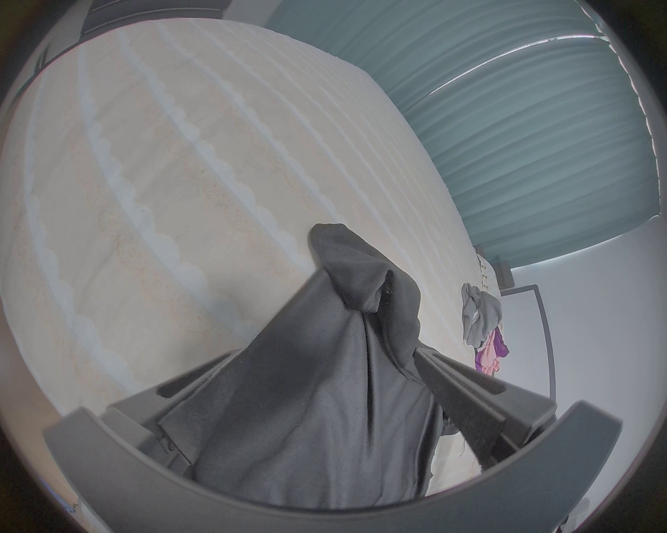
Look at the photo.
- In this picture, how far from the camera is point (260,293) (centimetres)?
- 12.8 centimetres
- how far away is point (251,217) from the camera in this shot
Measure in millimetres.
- 136 millimetres
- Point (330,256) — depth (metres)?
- 0.171 metres
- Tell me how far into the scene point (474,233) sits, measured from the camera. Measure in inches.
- 53.3 inches
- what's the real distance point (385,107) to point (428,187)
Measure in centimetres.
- 42.0 centimetres
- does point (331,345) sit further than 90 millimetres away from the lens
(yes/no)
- Yes
